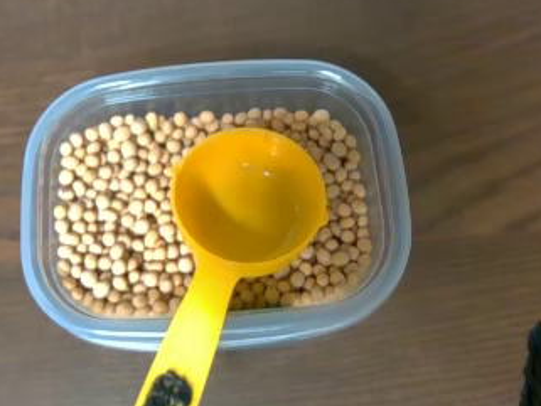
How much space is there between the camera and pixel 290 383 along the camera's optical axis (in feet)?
0.91

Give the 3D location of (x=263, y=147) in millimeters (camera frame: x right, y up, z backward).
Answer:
(-4, 25, -243)

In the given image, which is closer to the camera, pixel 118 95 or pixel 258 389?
pixel 118 95

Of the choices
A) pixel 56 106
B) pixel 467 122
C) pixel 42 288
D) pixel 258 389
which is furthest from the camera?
pixel 467 122

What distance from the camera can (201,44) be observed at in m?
0.33

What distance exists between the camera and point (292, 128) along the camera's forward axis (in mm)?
257

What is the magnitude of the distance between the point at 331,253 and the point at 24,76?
21.3cm

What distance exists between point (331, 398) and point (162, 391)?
11.0 cm

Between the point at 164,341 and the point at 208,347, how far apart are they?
0.054 feet

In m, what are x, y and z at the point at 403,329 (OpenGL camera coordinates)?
(0.068, -0.065, -0.285)

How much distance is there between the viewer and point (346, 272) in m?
0.24

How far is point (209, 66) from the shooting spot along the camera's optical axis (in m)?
0.24

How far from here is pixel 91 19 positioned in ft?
1.08

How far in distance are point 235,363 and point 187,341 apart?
84 millimetres

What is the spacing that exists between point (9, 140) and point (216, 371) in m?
0.18

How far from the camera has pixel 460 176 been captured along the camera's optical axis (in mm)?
308

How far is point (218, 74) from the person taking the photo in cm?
24.1

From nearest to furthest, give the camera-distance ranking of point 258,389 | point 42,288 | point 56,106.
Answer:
point 42,288 < point 56,106 < point 258,389

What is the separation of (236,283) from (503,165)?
0.17 metres

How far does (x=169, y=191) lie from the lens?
248mm

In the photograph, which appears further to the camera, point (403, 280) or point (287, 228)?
point (403, 280)

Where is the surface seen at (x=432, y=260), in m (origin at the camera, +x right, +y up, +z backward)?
(0.085, -0.030, -0.295)

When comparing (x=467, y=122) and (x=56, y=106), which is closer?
(x=56, y=106)
